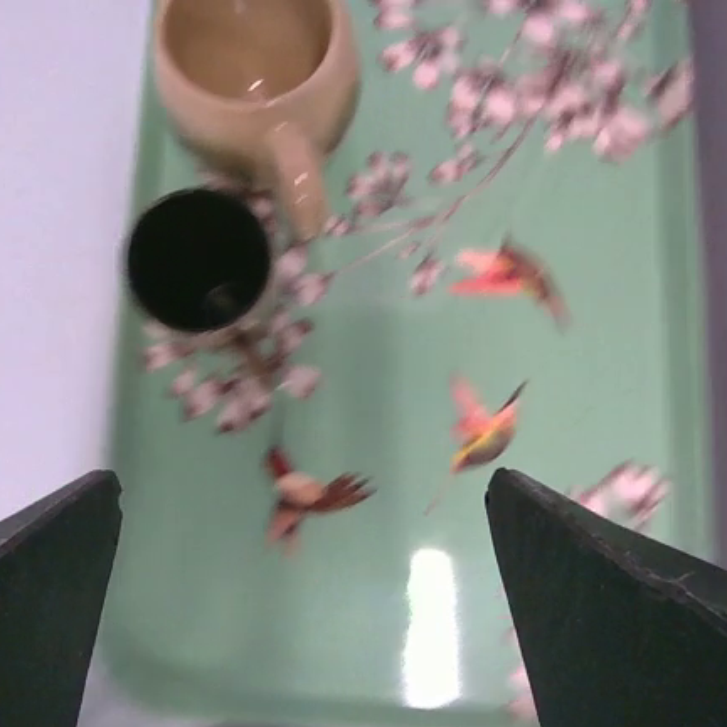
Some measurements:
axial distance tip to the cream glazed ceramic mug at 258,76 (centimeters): 27
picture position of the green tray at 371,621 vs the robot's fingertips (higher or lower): lower
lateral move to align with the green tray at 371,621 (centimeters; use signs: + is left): -3
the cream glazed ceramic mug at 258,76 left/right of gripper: left
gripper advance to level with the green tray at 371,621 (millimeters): 46
